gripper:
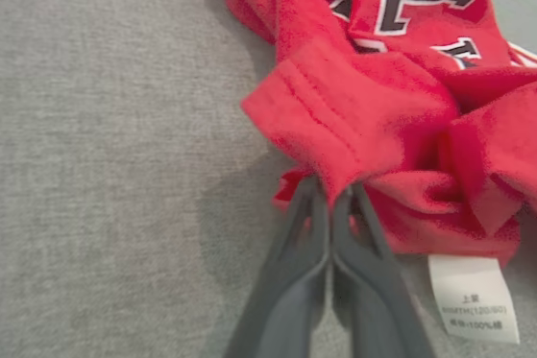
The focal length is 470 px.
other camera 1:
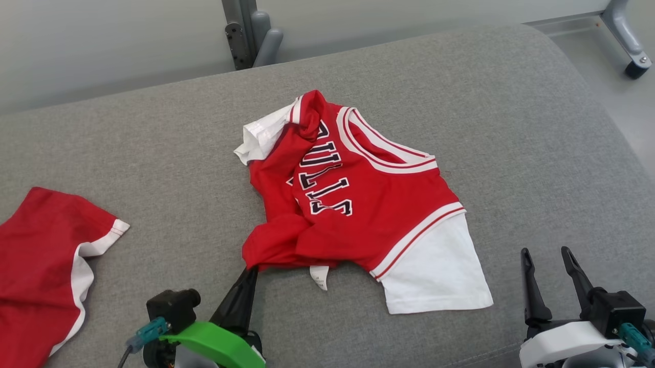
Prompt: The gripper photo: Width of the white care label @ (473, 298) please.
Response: Around 1.0 inches

